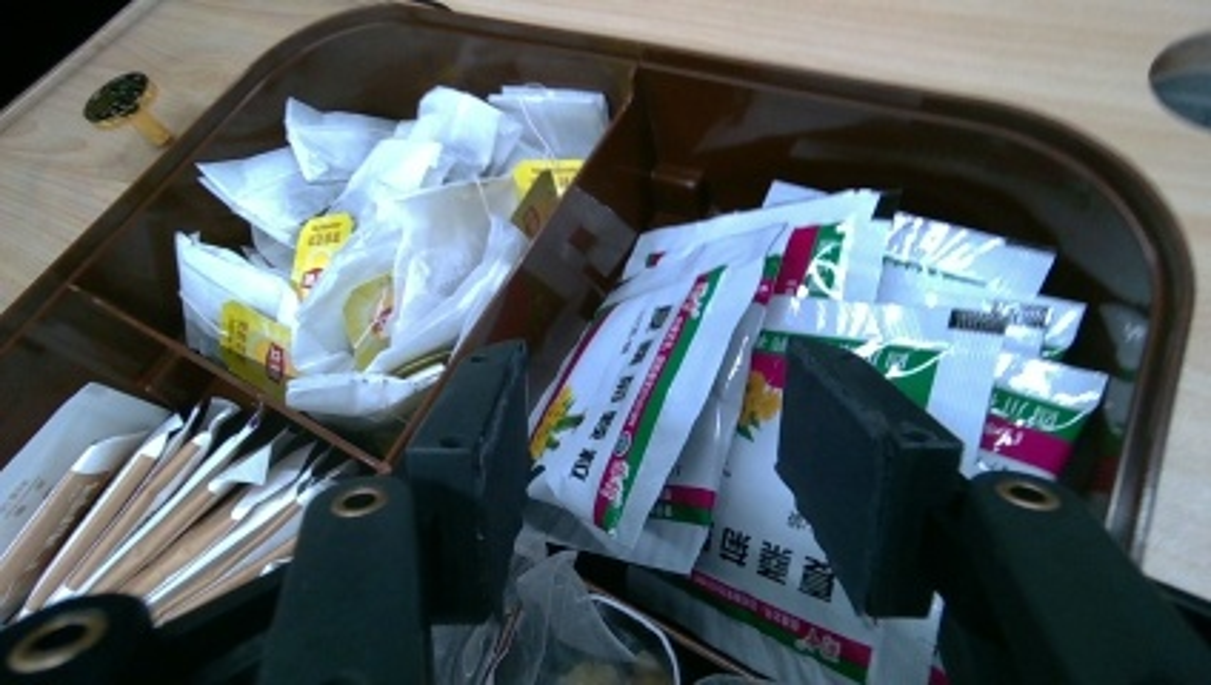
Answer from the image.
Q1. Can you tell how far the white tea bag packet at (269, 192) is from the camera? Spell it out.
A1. Twenty centimetres

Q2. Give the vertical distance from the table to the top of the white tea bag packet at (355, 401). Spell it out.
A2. Five centimetres

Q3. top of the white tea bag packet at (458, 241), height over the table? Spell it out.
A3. Five centimetres

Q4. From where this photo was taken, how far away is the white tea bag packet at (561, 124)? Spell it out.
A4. Nineteen centimetres

